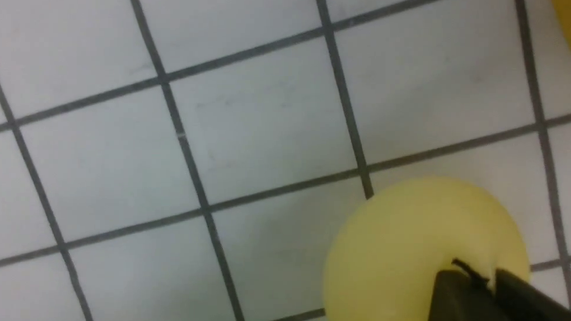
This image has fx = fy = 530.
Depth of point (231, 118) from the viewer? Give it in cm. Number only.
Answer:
15.3
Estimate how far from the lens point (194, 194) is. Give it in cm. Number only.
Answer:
15.8
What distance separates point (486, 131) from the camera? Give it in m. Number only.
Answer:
0.148
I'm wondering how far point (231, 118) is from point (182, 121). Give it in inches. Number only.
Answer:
0.6
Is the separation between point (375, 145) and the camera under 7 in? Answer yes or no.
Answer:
Yes
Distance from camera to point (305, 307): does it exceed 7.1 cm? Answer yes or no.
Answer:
Yes
